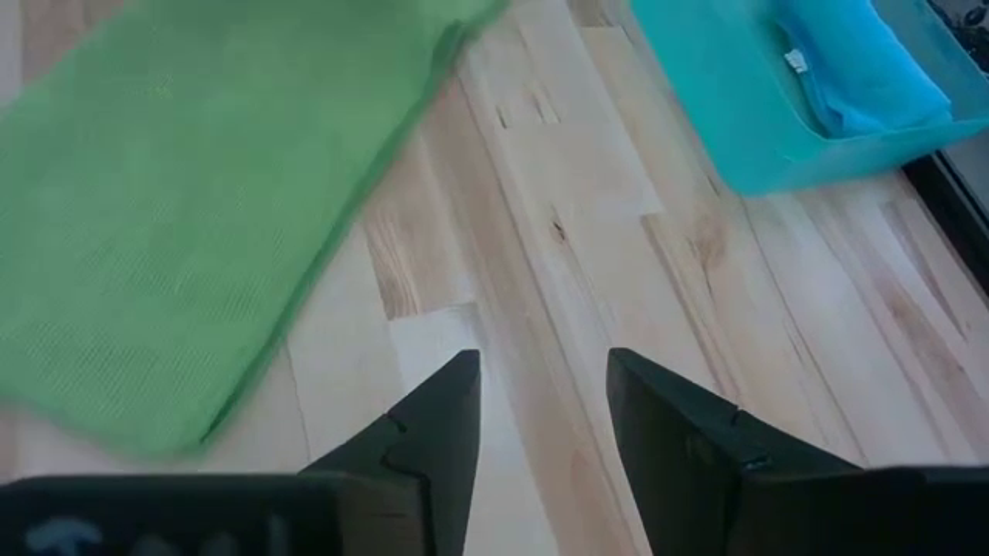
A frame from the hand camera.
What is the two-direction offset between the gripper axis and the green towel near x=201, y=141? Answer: left by 151 millimetres, up by 35 millimetres
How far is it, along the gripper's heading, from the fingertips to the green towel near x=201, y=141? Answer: 149 millimetres
